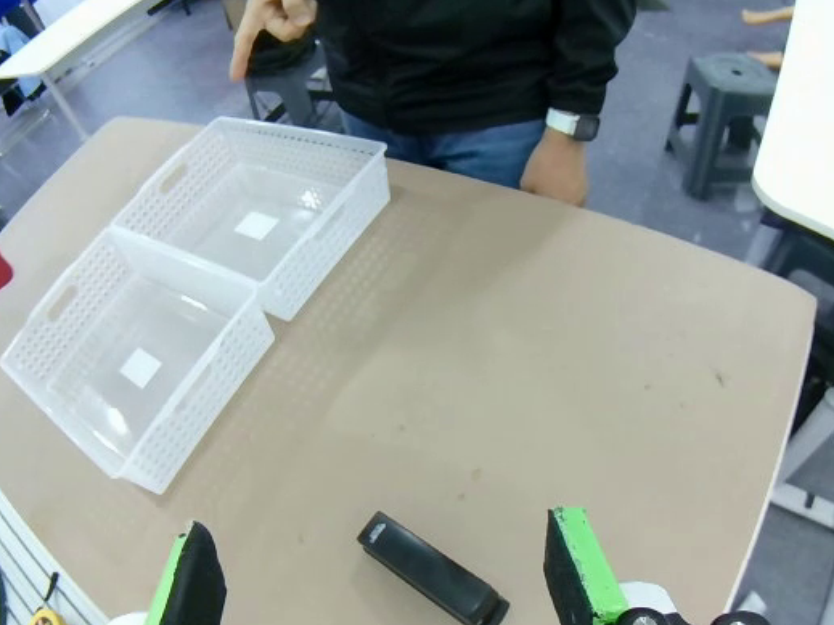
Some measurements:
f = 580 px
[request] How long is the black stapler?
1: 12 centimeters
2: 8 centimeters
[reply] 1
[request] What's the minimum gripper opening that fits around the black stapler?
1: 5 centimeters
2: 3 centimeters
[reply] 2
